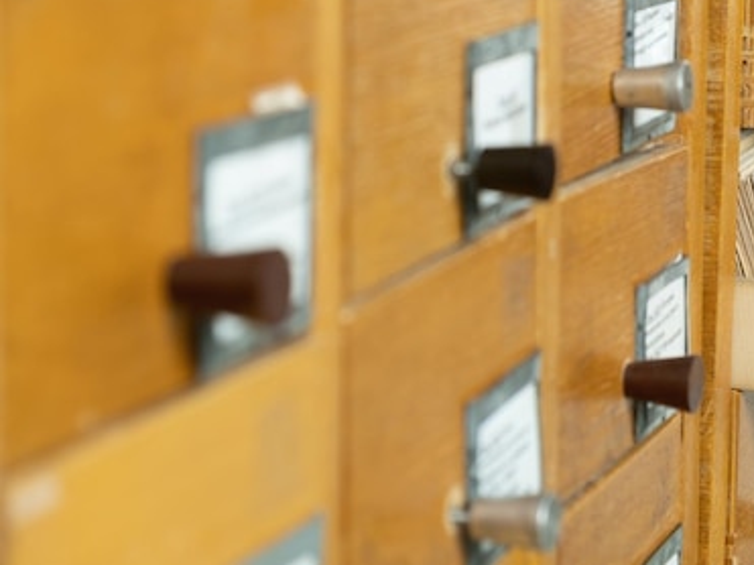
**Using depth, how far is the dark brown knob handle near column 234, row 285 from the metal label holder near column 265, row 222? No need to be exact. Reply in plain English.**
Close to 48 mm.

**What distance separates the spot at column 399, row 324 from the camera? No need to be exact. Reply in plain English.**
The depth is 1057 mm.

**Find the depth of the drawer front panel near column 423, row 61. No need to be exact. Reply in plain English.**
Roughly 1060 mm.

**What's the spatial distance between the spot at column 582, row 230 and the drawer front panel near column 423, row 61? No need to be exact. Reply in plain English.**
Somewhere around 193 mm.

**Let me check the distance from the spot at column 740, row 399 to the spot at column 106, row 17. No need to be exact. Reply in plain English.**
Straight line: 624 mm.

